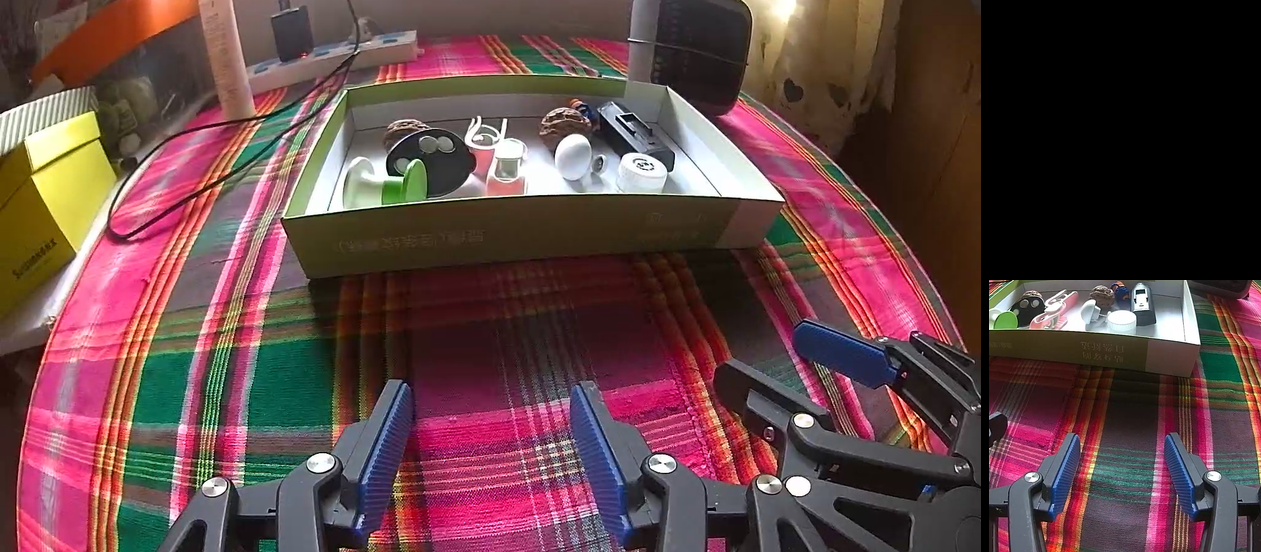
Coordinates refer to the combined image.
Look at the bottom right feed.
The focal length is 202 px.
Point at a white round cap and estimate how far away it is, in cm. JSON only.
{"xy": [1122, 320], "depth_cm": 17.7}
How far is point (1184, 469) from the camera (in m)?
0.08
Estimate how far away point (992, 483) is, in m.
0.10
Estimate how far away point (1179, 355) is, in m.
0.14
